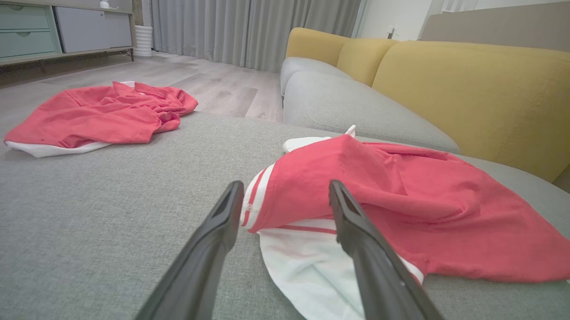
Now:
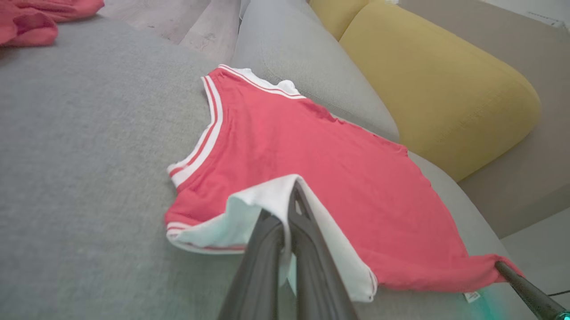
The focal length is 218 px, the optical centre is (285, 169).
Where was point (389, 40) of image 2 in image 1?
[419, 69]
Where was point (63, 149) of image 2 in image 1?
[197, 177]
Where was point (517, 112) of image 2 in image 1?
out of view
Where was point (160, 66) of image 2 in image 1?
[239, 129]
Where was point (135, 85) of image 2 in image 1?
[228, 141]
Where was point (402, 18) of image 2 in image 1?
[425, 49]
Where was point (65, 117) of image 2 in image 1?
[195, 162]
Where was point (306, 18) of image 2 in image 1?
[336, 78]
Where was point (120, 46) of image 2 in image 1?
[213, 123]
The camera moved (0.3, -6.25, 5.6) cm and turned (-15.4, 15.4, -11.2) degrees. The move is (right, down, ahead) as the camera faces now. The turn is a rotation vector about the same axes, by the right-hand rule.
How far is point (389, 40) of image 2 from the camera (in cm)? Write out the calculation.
Same point in image 1: (419, 69)
Lens distortion: small
Without the rotation = (419, 69) rotated by (15.4, -15.4, 11.2) degrees = (383, 32)
Disparity in y = 32 - 40 = -8 px, too small to triangulate
Depth ≈ 101.3 cm
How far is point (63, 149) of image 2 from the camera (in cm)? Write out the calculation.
Same point in image 1: (197, 177)
Lens distortion: too large to triangulate
Depth ≈ 14.5 cm
